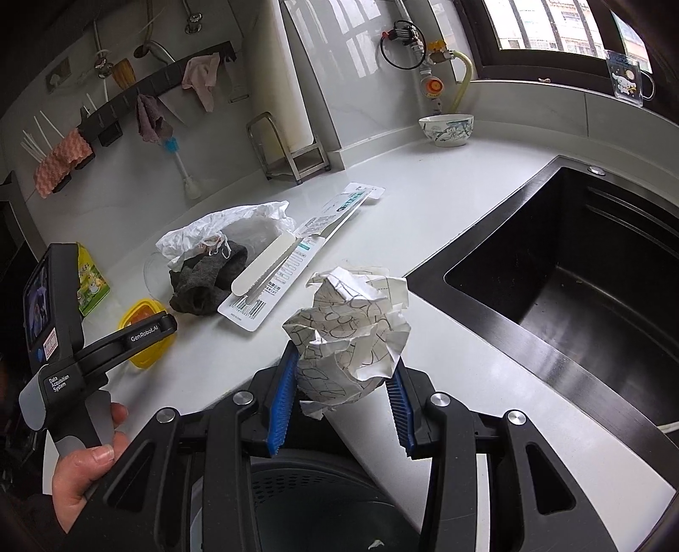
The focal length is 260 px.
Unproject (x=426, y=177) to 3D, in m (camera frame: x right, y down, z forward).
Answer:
(0.121, -0.159, 0.332)

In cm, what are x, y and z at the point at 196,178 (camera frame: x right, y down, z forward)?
(-36.8, -28.1, 54.7)

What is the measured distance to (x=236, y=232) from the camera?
9.21 inches

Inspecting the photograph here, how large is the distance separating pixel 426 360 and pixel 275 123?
1.543ft

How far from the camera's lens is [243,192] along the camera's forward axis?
0.62 meters

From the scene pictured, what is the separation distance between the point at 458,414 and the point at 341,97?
0.54m

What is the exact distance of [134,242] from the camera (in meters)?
0.52

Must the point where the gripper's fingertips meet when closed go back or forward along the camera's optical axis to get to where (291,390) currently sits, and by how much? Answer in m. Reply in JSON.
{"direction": "back", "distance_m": 0.036}

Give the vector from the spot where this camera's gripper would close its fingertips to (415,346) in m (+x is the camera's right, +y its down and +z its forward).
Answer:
(0.042, -0.004, 0.015)

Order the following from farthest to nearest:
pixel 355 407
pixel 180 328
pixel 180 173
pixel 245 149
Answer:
pixel 245 149 > pixel 180 173 > pixel 180 328 > pixel 355 407

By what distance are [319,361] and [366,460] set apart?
57mm

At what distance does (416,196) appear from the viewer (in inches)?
11.49

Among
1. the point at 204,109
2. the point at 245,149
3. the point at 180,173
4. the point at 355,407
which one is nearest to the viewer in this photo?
the point at 355,407

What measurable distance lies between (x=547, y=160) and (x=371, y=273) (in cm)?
42.6

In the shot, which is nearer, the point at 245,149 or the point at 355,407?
the point at 355,407

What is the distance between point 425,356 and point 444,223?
146 mm

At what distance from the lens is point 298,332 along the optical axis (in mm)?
102

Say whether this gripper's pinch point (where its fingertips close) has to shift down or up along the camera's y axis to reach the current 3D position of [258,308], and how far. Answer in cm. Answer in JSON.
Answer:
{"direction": "up", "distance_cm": 2.1}

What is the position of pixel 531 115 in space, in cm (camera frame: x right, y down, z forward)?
(38.3, -35.0, 32.9)

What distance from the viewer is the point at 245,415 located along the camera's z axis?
0.07 meters

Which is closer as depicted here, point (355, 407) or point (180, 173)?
point (355, 407)

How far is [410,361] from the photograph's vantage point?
138 mm

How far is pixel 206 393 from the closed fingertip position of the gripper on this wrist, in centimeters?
11.2

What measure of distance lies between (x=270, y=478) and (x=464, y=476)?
221mm

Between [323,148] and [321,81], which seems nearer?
[321,81]

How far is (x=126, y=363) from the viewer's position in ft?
0.72

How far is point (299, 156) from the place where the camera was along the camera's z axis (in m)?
0.47
